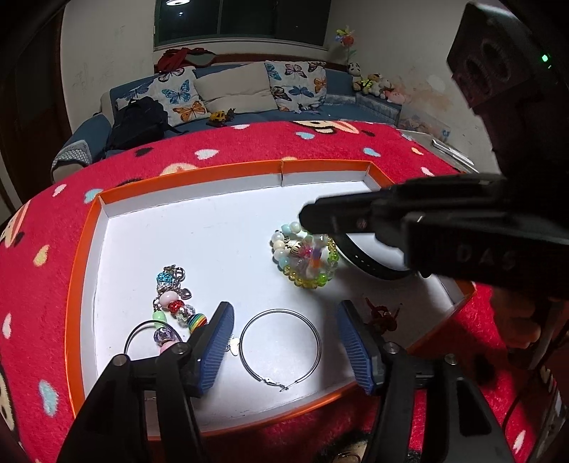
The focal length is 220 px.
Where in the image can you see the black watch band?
(370, 262)

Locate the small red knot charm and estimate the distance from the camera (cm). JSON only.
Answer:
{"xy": [382, 315], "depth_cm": 13.4}

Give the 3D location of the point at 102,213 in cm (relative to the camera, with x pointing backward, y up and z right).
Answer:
(-14.9, 3.2, -17.0)

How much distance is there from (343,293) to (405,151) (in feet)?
1.208

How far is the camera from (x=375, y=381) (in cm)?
6.1

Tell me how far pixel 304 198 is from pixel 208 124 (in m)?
1.271

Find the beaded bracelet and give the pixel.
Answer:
(307, 257)

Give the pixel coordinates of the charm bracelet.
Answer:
(174, 303)

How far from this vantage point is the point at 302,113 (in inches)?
56.86

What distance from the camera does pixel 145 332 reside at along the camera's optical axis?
0.369ft

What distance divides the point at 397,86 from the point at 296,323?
239.0 centimetres

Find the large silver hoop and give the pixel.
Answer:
(280, 346)

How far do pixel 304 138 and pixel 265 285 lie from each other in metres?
0.266

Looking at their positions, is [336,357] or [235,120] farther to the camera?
[235,120]

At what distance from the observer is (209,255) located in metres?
0.158

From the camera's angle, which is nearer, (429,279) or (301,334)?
(301,334)

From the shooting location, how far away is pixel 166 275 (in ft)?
0.437

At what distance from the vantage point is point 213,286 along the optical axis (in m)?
0.142

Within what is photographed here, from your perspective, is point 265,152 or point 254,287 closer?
point 254,287

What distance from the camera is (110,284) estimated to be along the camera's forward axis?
125mm

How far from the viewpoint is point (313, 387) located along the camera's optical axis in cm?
11.0

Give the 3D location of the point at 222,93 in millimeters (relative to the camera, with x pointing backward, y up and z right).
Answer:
(-1240, 1107, -457)

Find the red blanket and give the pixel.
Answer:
(43, 285)
